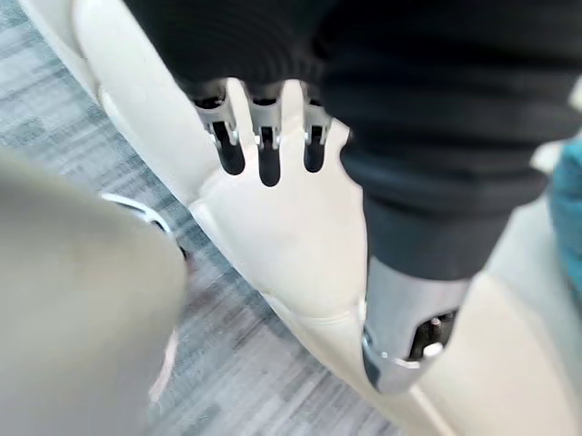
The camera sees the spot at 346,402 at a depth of 749 mm.
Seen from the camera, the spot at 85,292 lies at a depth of 166 mm.
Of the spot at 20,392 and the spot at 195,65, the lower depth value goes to the spot at 195,65.
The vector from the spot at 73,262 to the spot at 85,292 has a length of 19 mm.
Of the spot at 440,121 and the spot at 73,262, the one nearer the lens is the spot at 440,121.
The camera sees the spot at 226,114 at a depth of 142 mm.
